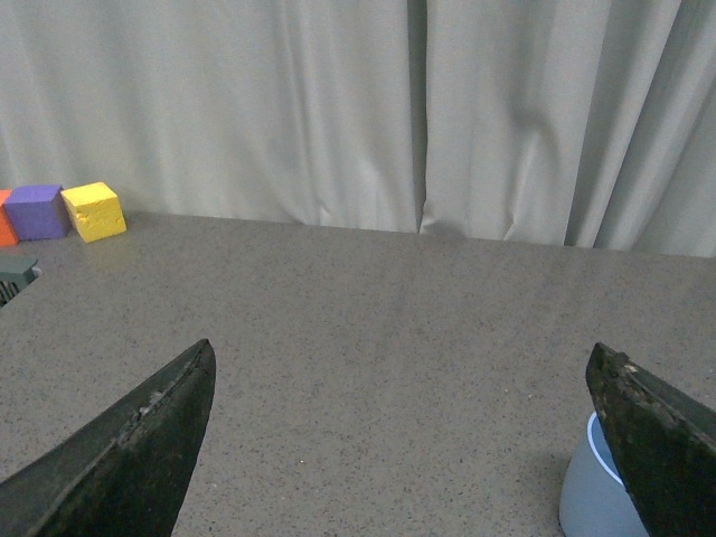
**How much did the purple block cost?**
I can't tell the purple block's price from a photo.

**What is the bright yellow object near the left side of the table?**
It is a yellow block shaped like a cube.

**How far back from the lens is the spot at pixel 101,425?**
6.9 centimetres.

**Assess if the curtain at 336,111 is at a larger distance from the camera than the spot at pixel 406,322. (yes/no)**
Yes.

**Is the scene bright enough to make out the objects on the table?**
Yes, the scene is evenly lit and the objects are easy to see.

